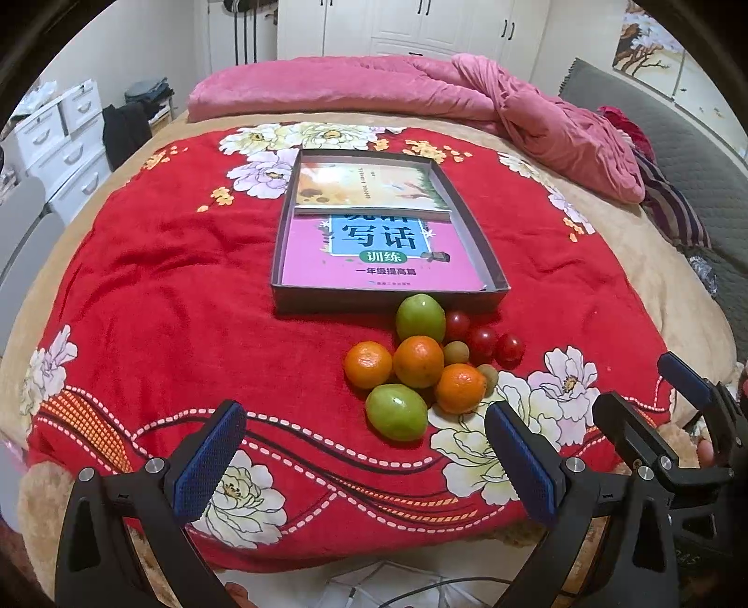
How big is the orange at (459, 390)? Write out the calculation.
Actual span ≈ 4.3 cm
Endpoints: (447, 414), (472, 366)
Apparent span = √((472 - 447)² + (414 - 366)²) = 54 px
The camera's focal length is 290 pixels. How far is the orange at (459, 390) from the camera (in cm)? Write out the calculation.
Depth = focal length × actual span / apparent span = 290 × 4.3 / 54 = 23.1 cm
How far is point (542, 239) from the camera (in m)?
0.370
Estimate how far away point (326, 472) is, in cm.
18.9
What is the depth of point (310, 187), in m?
0.362
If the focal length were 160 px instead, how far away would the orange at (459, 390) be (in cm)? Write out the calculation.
Depth = focal length × actual span / apparent span = 160 × 4.3 / 54 = 12.7 cm
